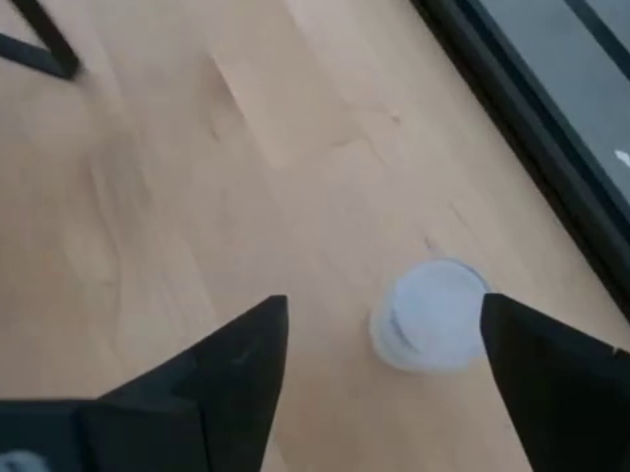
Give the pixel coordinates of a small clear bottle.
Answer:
(427,315)

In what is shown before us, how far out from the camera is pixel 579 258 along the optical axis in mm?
190

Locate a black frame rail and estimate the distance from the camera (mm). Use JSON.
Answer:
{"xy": [541, 170], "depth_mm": 198}

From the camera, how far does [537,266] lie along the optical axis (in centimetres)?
18.9

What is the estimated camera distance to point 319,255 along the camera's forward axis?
18.9 cm

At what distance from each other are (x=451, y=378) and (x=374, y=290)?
0.157 ft

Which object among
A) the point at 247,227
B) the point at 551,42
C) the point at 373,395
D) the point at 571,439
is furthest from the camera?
the point at 551,42

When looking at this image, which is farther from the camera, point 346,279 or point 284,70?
point 284,70

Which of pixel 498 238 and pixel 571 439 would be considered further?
pixel 498 238

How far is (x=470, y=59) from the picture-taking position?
0.213 meters

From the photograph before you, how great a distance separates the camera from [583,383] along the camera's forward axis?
0.064m

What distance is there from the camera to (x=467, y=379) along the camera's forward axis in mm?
173

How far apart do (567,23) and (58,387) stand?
159.2 cm

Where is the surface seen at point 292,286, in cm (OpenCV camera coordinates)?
(-0.9, 2.1, 18.5)

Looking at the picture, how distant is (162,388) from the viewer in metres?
0.062

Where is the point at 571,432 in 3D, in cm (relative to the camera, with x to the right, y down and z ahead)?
(4.2, 3.2, 6.8)

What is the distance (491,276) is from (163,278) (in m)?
0.142

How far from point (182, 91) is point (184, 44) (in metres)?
0.029

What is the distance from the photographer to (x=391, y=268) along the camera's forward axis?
18.8cm
